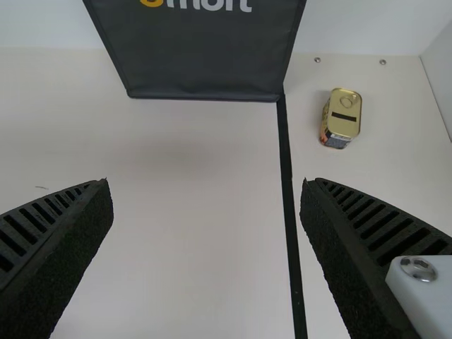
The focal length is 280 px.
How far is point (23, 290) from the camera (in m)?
0.06
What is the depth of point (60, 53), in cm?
58.3
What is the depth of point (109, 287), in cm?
39.7
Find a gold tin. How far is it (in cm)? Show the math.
Location: (341, 116)
Edge pixels: (337, 148), (345, 89)
Size in pixels = sqrt((345 - 337)^2 + (148 - 89)^2) = 60 px
Physical size: about 10.6 cm
Depth = focal length * physical size / size in pixels = 280 * 10.6 / 60 = 49.5 cm
